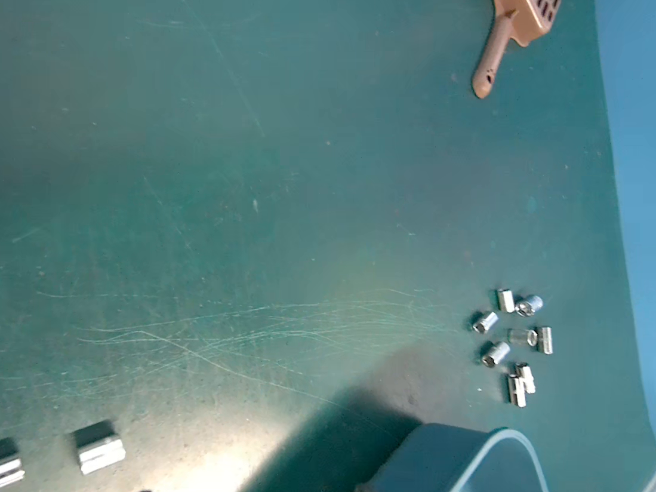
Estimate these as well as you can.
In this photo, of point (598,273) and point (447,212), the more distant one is point (598,273).
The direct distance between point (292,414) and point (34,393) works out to 0.144 meters.
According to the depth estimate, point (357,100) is 0.296 meters from the camera.
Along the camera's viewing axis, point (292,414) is 0.246 meters out.
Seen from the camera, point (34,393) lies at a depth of 0.155 meters.
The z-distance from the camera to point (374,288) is 0.298 meters.
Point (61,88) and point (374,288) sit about 0.225 meters from each other.
